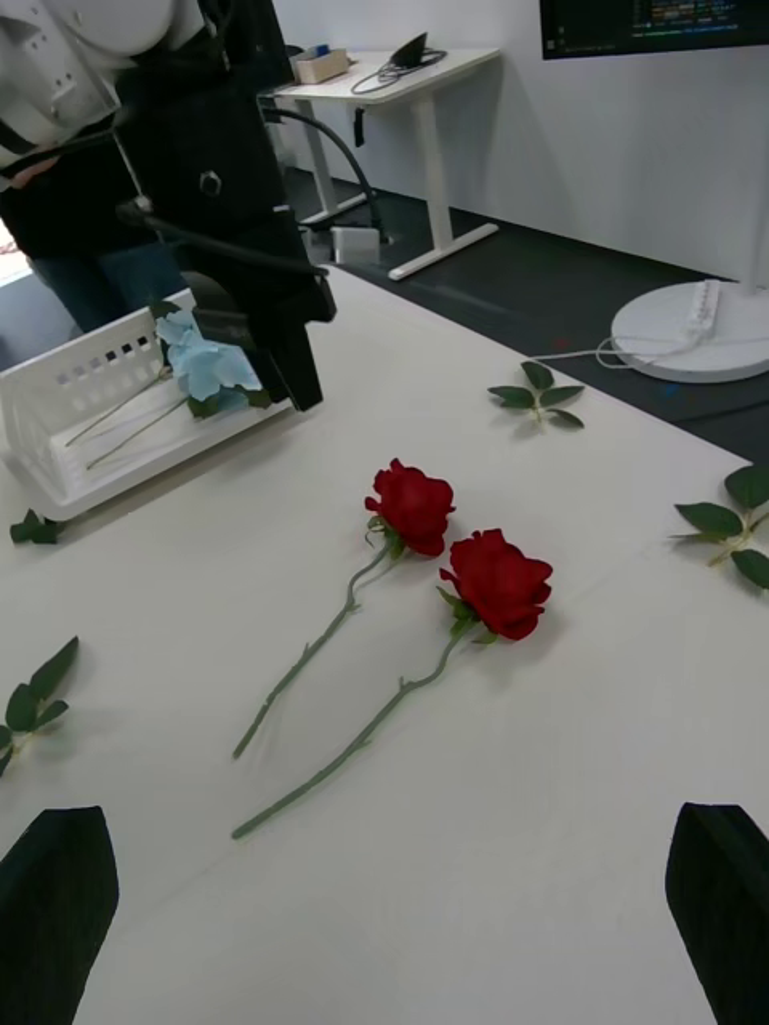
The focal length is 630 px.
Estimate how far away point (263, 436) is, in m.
0.81
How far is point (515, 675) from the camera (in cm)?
48.8
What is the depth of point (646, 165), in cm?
215.7
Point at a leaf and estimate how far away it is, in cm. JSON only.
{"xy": [44, 684], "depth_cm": 58.5}
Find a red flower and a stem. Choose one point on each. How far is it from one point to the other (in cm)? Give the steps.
Red flower: at (500, 585), depth ≈ 49.0 cm
Stem: at (404, 689), depth ≈ 50.0 cm
Offset in the image plane ≈ 11.2 cm
Depth offset = 50.0 - 49.0 = 1.0 cm
Straight-line distance = sqrt(offset in the image plane^2 + depth offset^2) = sqrt(11.2^2 + 1.0^2) = 11.2 cm
